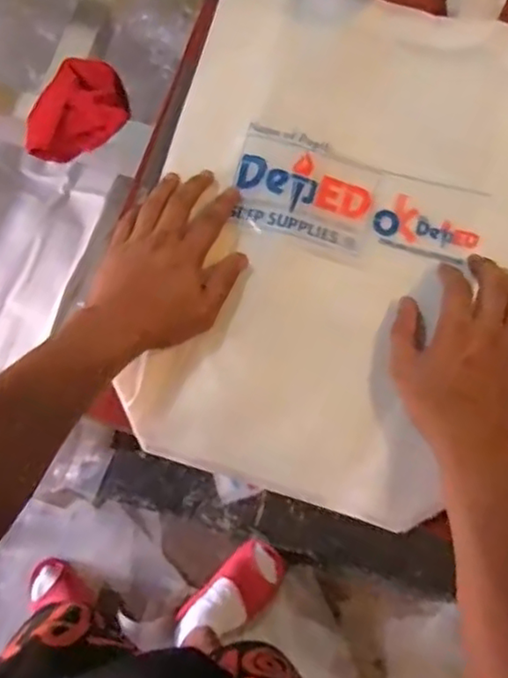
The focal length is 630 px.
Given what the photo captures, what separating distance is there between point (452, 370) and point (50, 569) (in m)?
1.164

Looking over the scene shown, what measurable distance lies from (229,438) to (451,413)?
0.181m

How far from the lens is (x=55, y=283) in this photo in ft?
3.133

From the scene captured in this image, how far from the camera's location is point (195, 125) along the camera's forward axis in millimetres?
579

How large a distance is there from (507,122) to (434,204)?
10.0 centimetres

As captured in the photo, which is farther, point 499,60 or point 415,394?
point 499,60

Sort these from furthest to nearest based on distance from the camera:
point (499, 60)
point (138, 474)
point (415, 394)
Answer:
1. point (138, 474)
2. point (499, 60)
3. point (415, 394)

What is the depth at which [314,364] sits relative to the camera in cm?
55.0

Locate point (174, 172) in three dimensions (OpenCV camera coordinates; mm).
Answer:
(-73, -154, 570)

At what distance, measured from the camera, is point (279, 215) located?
556 millimetres

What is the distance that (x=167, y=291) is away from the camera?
504 mm

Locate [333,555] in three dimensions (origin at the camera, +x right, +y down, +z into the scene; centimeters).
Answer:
(17.3, 47.1, 142.6)

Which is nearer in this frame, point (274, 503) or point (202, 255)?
point (202, 255)

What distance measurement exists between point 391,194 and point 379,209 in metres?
0.020

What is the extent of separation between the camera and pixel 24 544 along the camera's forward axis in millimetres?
1442

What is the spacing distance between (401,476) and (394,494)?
1.5 centimetres

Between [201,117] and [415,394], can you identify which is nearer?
[415,394]

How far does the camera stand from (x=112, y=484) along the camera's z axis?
4.500 ft

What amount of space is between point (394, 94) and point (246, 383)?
0.307m

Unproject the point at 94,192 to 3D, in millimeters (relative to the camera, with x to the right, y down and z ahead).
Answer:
(-249, -229, 961)

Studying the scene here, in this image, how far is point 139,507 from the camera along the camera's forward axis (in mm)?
1380

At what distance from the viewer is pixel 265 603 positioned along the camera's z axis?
4.605ft

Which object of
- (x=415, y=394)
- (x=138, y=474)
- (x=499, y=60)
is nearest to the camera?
(x=415, y=394)
